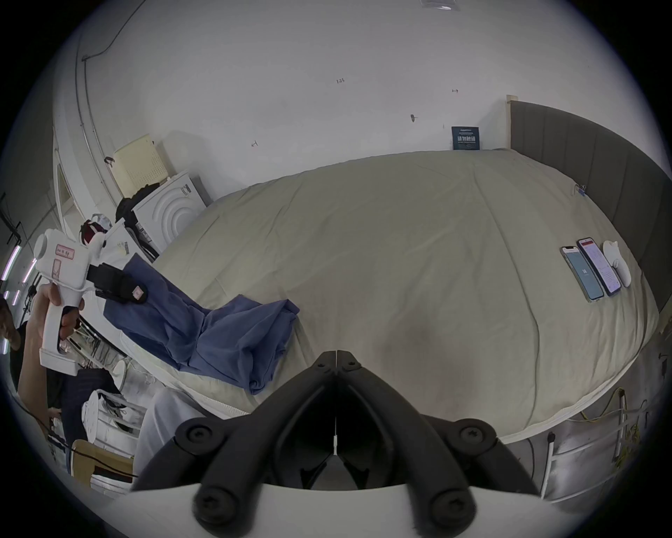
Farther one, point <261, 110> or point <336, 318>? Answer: Point <261, 110>.
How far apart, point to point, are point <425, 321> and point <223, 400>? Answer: 36.0cm.
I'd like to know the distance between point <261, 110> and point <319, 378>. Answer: 138.7cm.
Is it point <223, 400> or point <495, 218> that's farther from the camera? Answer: Point <495, 218>.
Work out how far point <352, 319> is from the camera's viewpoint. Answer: 30.1cm.
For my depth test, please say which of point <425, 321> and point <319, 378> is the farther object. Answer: Point <425, 321>.
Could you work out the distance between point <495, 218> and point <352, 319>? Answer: 40.8cm.
